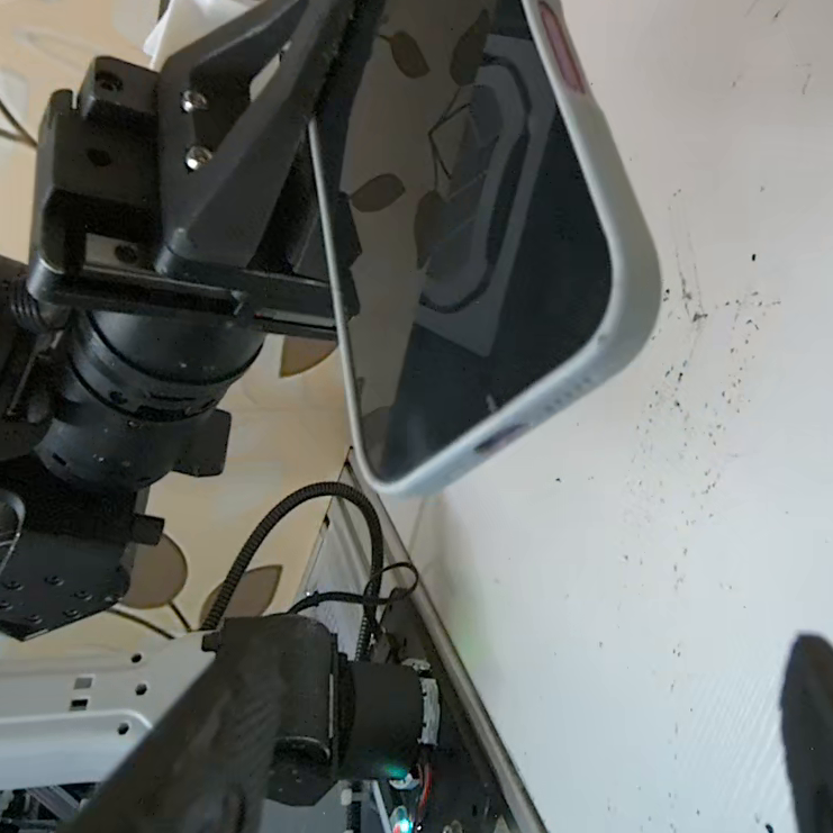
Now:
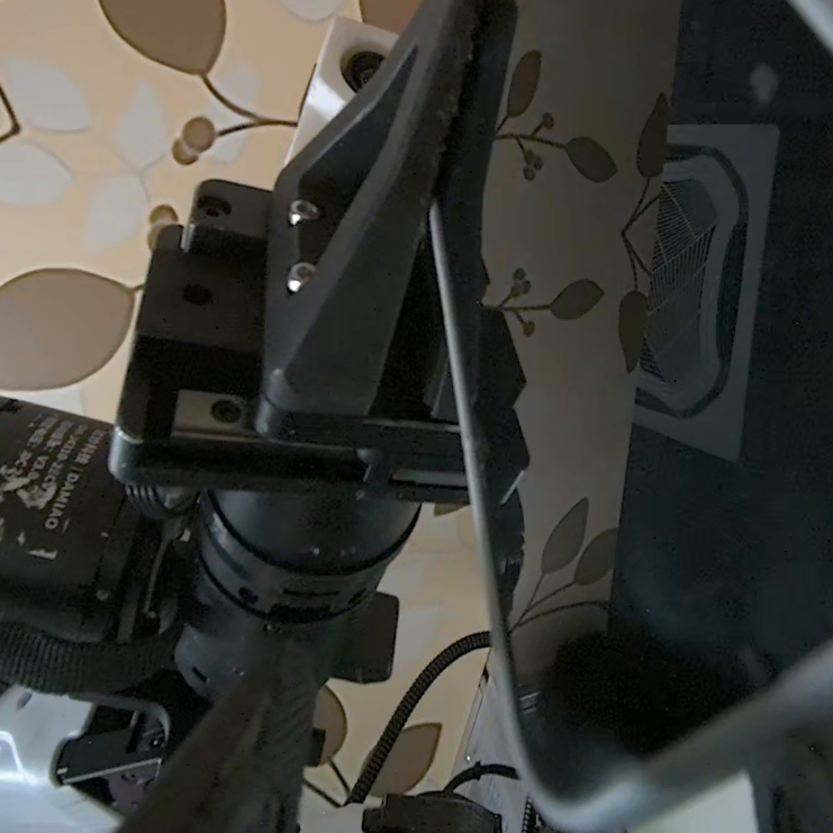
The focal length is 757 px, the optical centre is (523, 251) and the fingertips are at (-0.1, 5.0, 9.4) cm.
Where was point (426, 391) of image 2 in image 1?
[291, 253]
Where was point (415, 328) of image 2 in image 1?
[288, 206]
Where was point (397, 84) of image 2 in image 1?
[288, 18]
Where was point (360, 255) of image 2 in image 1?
[254, 150]
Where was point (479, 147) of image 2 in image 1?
[351, 82]
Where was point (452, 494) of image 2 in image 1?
[301, 329]
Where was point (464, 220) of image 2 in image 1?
[335, 133]
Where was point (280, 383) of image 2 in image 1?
[182, 238]
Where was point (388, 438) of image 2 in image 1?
[258, 285]
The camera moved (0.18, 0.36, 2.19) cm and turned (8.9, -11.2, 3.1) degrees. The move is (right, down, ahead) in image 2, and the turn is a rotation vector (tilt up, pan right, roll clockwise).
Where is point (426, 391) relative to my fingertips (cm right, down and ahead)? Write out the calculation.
Match in image 1: (291, 253)
Lens distortion: small, but non-square pixels can throw off triangulation
Depth by eye ≈ 15.9 cm
Right of the camera = (x − centre x) × depth ÷ focal length = (426 − 523) × 15.9 ÷ 757 = -2.0 cm
Down from the camera = (y − centre y) × depth ÷ focal length = (391 − 251) × 15.9 ÷ 757 = 2.9 cm
Offset = (right, down, depth) − fingertips = (-2.0, 2.9, 15.9) − (-0.1, 5.0, 9.4) = (-1.9, -2.1, 6.5) cm
If I closed now, would that point be between the fingertips? no
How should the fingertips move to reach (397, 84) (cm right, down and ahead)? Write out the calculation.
Match in image 1: (288, 18)
Lens distortion: small, but non-square pixels can throw off triangulation
Depth by eye ≈ 15.5 cm
Right of the camera ≈ -2.6 cm
Down from the camera ≈ -3.2 cm
Offset = (right, down, depth) − fingertips = (-2.6, -3.2, 15.5) − (-0.1, 5.0, 9.4) = (-2.5, -8.2, 6.1) cm
If I closed now, would that point be between the fingertips? no
